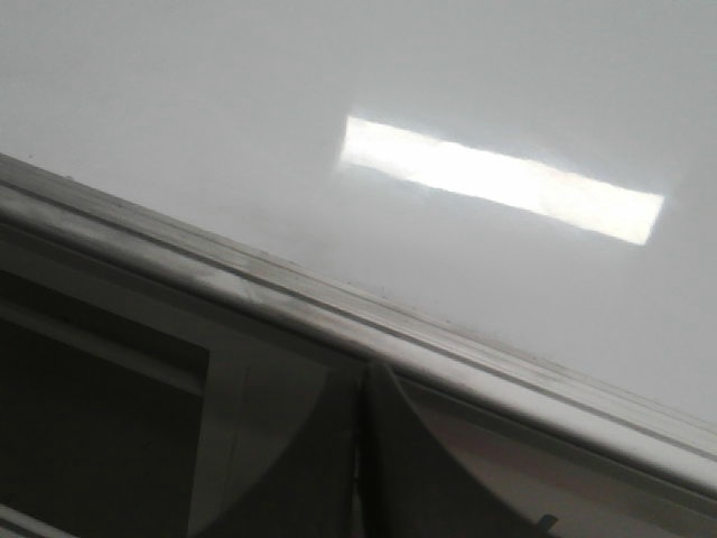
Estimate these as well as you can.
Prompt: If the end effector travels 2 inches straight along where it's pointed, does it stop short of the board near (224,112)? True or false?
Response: True

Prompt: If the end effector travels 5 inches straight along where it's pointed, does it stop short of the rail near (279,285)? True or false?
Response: False

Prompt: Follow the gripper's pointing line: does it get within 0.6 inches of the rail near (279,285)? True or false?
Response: False

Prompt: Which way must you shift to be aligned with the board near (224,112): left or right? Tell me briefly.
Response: My answer: left.

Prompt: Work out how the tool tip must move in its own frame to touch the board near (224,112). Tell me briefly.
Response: You'd move 2.0 inches left, 1.9 inches up and 4.6 inches forward.

